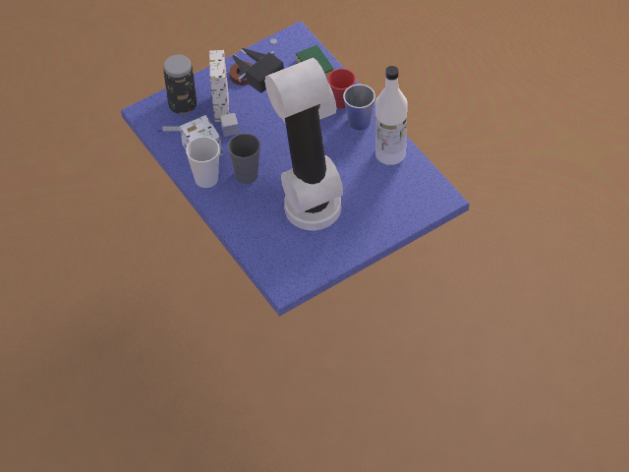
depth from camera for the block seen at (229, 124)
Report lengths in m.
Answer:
4.08
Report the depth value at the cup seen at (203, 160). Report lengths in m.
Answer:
4.02
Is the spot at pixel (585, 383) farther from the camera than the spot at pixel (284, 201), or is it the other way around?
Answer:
spot at pixel (585, 383)
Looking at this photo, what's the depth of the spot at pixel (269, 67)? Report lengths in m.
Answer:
3.98
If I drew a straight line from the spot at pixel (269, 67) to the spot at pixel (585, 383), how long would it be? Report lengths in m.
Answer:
1.31
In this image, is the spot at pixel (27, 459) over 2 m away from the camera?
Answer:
Yes.
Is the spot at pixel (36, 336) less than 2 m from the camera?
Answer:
No.
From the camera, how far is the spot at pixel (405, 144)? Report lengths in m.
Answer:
4.01
